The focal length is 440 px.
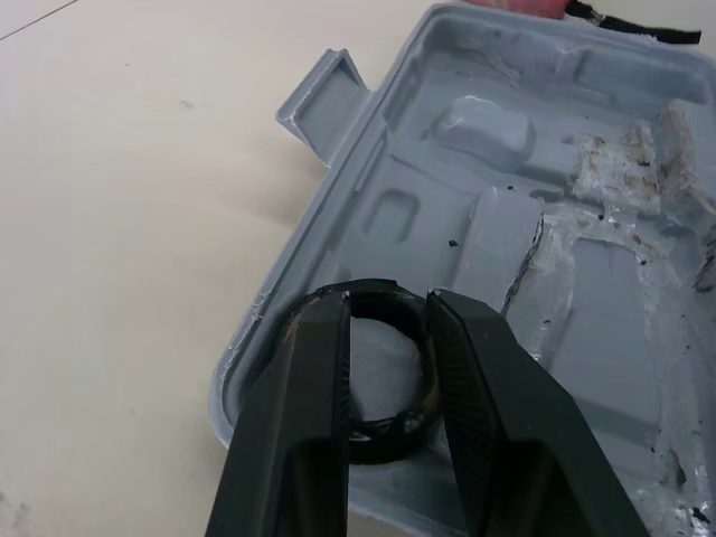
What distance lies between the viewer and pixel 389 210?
0.418 feet

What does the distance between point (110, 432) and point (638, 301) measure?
0.437ft

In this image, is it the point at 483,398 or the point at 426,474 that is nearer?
the point at 483,398

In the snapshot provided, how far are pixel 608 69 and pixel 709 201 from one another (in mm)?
71

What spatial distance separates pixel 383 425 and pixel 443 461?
14 millimetres

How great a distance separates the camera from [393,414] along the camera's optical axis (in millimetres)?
92

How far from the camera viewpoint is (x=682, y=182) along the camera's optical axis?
0.131m

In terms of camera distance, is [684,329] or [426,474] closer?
[426,474]

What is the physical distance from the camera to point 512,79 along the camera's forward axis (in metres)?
0.169

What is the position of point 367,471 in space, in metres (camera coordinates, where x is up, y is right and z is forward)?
(-0.040, 0.002, 0.086)

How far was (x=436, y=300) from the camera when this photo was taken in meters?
0.096

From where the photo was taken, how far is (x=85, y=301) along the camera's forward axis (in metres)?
0.116

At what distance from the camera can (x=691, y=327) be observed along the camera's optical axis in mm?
109

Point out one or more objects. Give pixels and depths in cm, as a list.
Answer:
- black tape roll [369,289]: 10.8 cm

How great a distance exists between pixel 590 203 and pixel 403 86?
0.239 feet

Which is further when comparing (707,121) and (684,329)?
(707,121)

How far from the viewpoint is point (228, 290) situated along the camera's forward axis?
11.6cm

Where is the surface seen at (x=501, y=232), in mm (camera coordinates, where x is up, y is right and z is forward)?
(10, 40, 119)
